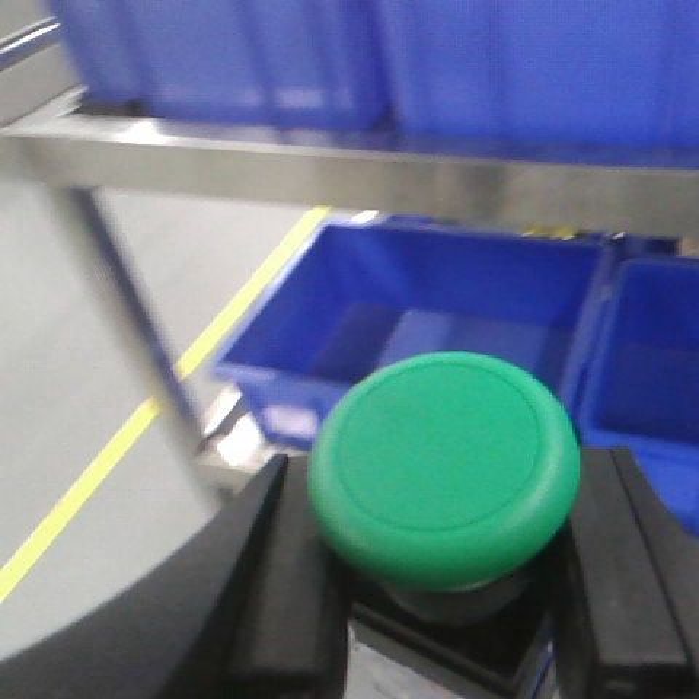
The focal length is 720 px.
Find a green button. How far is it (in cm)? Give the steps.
Position in the image: (444, 479)
Edge pixels: (322, 526), (566, 417)
Size in the image = sqrt((566 - 322)^2 + (526 - 417)^2) = 267 px
Actual size ≈ 3.7 cm
Distance from the camera = focal length * actual size / size in the image = 720 * 3.7 / 267 = 10.0 cm
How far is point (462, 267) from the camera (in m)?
1.11
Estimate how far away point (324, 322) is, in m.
1.15
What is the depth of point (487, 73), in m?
0.56
